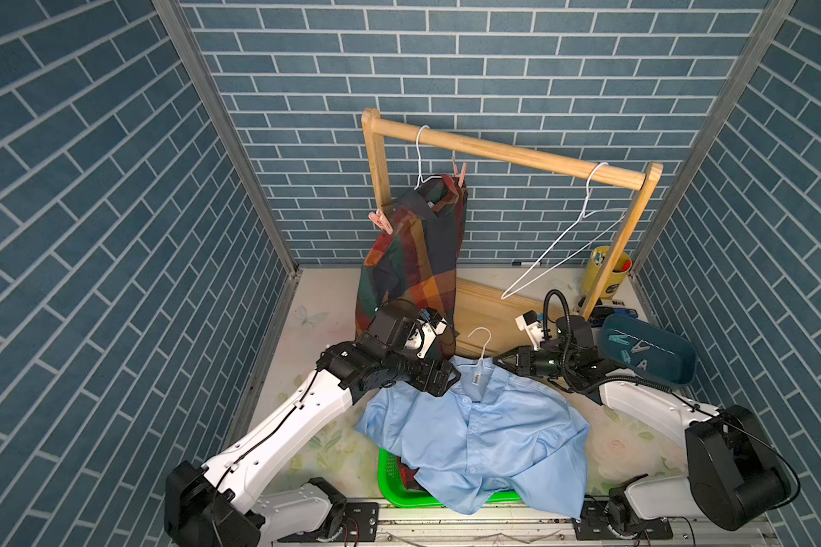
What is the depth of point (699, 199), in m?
0.963
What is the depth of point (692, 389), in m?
0.993
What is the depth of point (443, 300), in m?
0.896
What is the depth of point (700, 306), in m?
0.955
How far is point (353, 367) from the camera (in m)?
0.522
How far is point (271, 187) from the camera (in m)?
1.033
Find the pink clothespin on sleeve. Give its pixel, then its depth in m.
(379, 220), 0.664 m
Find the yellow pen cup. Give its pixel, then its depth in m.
(599, 258), 1.083 m
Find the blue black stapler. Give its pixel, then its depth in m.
(596, 319), 1.067 m
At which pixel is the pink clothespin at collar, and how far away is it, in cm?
(461, 175), 88.0 cm
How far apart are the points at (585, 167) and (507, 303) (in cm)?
55.6
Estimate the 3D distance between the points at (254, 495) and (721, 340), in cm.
100.8
